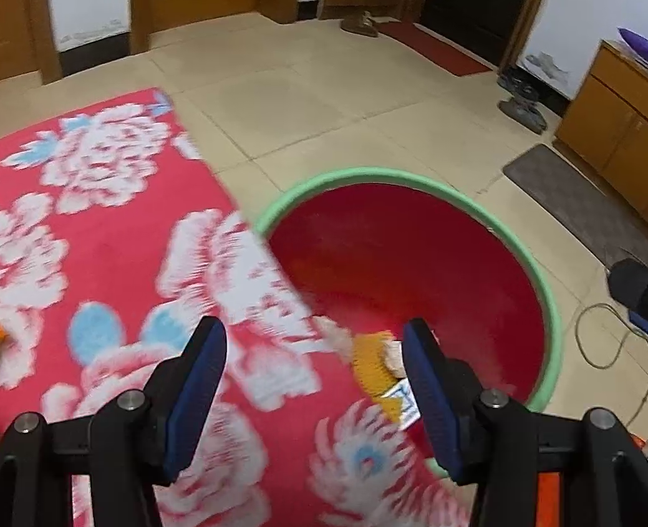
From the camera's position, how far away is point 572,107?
1.35 meters

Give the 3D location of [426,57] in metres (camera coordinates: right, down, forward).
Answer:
(0.591, -1.157, 1.902)

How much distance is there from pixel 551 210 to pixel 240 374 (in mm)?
1391

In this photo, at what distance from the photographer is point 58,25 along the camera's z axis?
1.07m

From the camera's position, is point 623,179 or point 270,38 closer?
point 623,179

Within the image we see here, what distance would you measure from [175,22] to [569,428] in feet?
7.30

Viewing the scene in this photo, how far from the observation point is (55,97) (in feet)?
3.83

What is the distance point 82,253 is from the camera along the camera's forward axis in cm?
20.8

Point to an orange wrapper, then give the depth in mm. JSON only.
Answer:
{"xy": [377, 365], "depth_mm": 468}

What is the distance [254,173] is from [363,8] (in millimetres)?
1803

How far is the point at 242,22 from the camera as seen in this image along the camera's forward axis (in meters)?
1.81

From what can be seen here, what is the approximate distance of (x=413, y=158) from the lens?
1.26m

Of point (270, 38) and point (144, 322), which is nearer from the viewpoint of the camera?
point (144, 322)

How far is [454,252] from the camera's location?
1.170 feet

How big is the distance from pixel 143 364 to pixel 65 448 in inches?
4.76

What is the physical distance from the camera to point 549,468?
0.07m

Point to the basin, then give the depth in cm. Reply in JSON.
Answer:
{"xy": [551, 305], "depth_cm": 25.5}

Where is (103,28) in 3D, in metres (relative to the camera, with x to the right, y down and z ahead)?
(-0.971, -1.000, 1.234)

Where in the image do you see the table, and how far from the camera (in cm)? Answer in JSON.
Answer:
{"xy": [30, 250], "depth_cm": 19.9}

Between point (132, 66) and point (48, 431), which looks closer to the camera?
point (48, 431)
